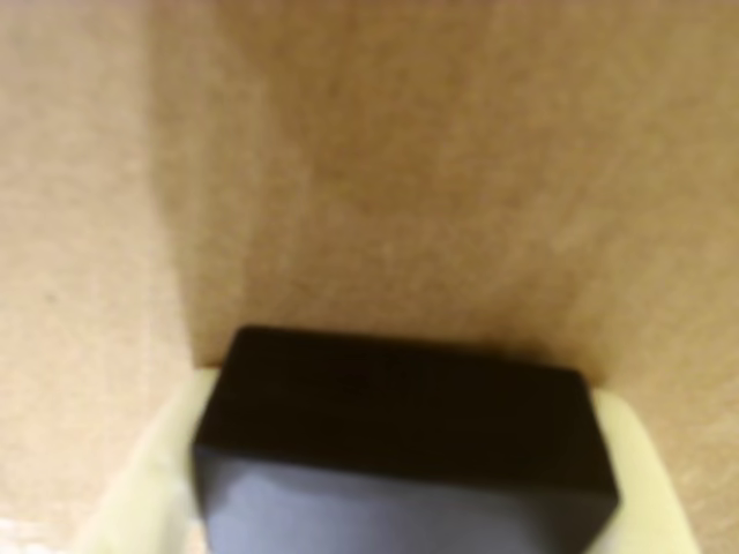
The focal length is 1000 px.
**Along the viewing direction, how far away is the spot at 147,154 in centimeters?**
8.1 centimetres.

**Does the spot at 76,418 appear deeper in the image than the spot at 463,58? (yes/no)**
Yes.

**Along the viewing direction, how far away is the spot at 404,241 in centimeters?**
8.8 centimetres.

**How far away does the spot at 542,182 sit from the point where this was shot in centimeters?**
8.4 centimetres.

